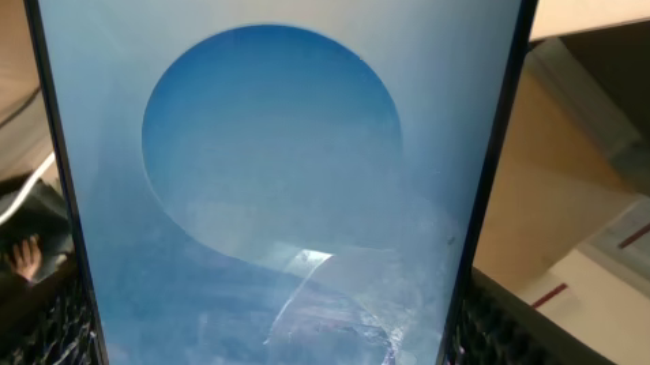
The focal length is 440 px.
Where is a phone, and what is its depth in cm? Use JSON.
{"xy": [280, 26], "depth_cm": 6.8}
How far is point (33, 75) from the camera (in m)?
0.40
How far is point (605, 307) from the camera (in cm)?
241.4
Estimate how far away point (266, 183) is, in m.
0.08
